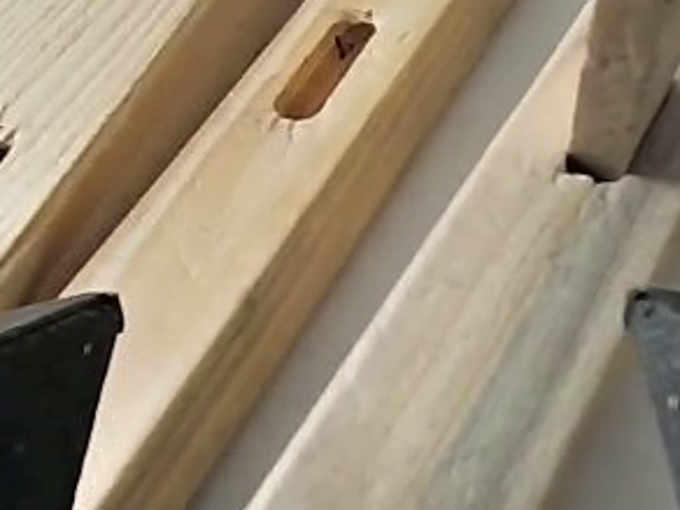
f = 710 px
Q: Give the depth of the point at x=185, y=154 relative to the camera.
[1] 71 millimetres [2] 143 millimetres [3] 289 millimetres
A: 2
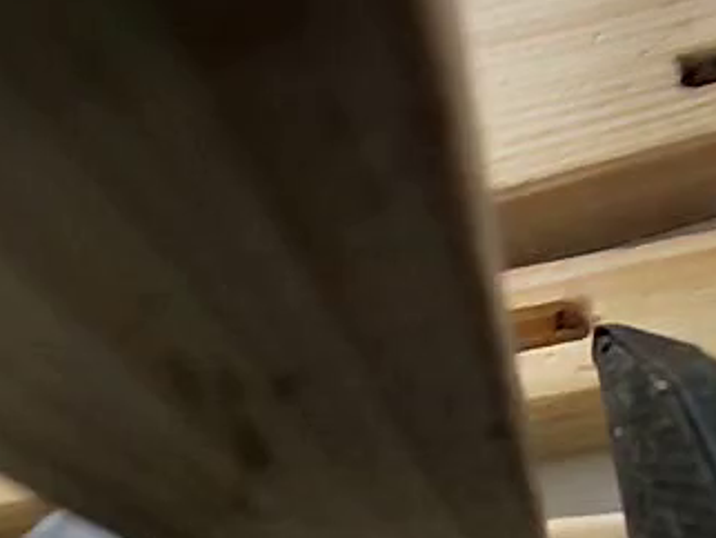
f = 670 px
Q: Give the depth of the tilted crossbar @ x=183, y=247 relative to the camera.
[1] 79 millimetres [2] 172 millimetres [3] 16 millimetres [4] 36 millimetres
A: 4
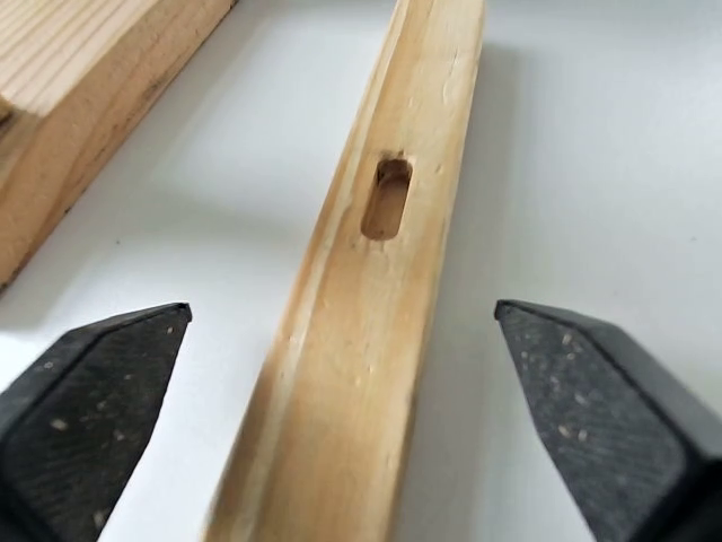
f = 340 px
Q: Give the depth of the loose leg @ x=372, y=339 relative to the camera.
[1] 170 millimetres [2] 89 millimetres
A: 2
